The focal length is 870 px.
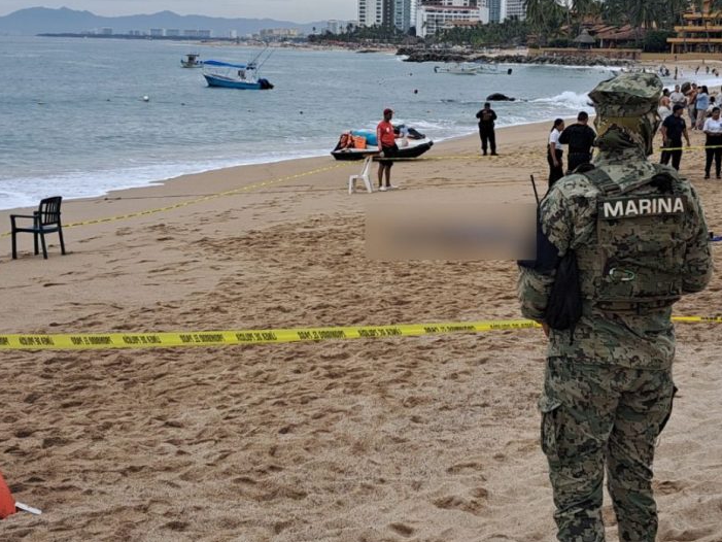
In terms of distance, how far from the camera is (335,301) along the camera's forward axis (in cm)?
909

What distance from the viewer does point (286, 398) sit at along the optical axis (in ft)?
21.1

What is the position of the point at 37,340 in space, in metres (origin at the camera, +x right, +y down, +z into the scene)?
(-2.92, 0.63, 7.77)

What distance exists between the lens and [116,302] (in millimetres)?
9448

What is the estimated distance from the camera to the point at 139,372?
23.3 ft

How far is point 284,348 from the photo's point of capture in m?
7.61

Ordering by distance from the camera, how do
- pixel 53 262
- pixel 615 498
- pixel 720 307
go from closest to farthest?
pixel 615 498 < pixel 720 307 < pixel 53 262

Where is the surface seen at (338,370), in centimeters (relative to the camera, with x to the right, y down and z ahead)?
(-18, 79, 697)

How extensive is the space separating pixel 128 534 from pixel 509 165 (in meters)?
18.3

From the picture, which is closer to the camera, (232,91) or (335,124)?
(335,124)

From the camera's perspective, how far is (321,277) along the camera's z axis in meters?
10.2

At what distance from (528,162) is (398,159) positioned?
3.30 metres

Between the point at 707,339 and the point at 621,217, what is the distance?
4.85 m

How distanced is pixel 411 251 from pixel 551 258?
0.54 metres

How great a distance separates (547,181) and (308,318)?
10818 mm

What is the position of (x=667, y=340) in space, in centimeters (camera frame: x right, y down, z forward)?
(112, 25, 321)

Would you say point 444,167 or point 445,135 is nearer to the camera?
point 444,167

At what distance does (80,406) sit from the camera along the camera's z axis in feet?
21.0

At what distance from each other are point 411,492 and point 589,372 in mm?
2036

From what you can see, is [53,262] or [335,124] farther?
[335,124]

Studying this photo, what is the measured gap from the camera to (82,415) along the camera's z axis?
20.4ft

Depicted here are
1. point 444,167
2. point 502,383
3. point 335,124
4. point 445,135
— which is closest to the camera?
point 502,383

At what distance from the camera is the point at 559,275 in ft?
10.3
